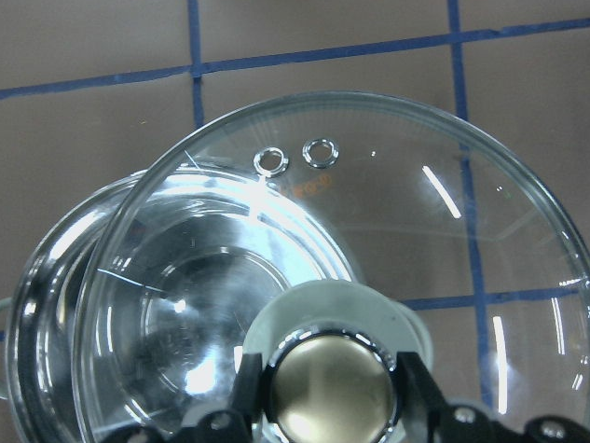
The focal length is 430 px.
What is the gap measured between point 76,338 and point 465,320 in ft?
1.03

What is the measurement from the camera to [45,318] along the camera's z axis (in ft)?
0.96

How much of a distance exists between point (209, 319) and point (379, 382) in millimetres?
125

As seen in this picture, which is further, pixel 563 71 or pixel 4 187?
pixel 4 187

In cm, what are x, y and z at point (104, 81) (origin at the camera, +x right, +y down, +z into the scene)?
(-18.4, -13.5, 42.0)

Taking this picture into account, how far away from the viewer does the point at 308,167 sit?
253mm

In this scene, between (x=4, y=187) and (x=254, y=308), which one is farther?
(x=4, y=187)

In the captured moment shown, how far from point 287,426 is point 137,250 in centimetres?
11.8

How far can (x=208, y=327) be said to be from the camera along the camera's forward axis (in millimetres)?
237

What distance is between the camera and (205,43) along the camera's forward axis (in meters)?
0.41

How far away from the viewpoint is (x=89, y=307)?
199 millimetres

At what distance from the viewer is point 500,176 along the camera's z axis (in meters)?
0.20

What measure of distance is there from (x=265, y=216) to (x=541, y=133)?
0.921 feet

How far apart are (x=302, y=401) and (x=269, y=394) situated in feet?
0.04

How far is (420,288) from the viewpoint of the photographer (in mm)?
388

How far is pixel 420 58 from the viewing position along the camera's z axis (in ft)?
1.29

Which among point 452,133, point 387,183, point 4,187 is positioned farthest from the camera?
point 4,187

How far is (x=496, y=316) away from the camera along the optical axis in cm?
38.1

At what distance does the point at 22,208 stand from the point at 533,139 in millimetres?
483

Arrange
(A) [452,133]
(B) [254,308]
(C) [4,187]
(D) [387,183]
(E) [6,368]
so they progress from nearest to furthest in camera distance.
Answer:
(A) [452,133]
(B) [254,308]
(E) [6,368]
(D) [387,183]
(C) [4,187]

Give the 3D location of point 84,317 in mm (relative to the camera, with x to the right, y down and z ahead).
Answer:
(-97, 44, 199)

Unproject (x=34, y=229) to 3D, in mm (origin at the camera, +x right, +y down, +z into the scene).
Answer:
(-253, 8, 421)

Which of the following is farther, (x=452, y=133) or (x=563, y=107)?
(x=563, y=107)
